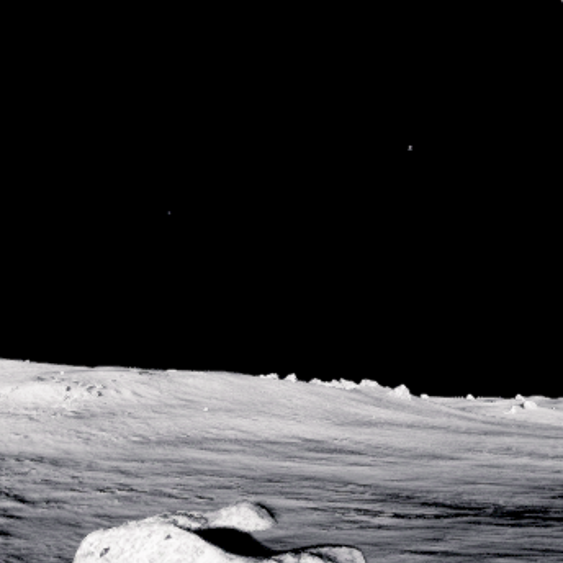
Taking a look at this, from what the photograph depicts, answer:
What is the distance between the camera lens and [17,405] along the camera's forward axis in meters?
49.9

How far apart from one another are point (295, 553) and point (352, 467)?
23.6m

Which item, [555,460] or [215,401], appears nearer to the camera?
[555,460]

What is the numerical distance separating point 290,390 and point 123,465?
48.6 m

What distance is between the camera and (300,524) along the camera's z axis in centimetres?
1493

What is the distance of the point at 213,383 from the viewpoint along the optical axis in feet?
232

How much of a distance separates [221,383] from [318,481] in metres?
48.2

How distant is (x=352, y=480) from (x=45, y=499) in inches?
587

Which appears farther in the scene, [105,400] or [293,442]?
[105,400]

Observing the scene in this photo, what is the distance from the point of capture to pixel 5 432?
3842 cm

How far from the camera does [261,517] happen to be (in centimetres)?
1455

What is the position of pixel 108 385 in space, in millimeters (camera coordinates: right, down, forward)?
(-20308, 12694, 58309)

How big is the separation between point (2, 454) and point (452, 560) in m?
28.3

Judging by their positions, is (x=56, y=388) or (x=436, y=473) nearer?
(x=436, y=473)

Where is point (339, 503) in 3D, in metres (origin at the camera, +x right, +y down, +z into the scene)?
(2.08, 8.40, 18.93)

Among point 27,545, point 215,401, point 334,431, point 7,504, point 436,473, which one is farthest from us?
point 215,401

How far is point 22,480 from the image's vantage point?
20823 mm

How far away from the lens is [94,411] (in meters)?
49.7

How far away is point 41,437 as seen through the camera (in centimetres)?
3745

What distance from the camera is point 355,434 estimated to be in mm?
48508

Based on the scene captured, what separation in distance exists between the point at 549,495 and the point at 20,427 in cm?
3807

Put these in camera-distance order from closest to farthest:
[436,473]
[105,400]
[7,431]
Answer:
1. [436,473]
2. [7,431]
3. [105,400]

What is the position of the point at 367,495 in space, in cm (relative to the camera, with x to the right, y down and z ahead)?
(344, 899, 2115)
